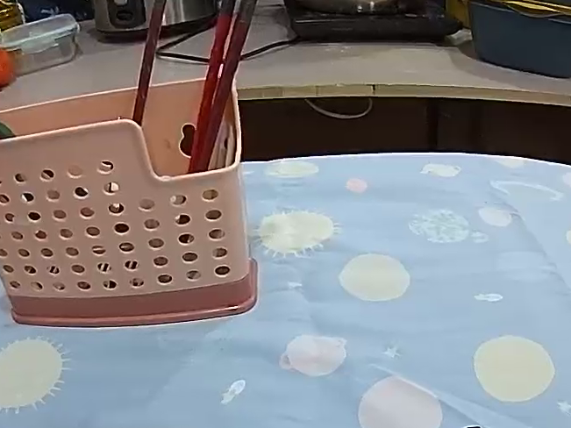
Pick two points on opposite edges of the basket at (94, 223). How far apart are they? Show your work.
Real span ≈ 15.9 cm
Edge pixels: (88, 94), (119, 326)
Span in the image = √((119 − 88)² + (326 − 94)²) = 234 px
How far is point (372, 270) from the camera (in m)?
0.383
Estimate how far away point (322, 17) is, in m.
0.770
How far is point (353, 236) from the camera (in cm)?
41.9
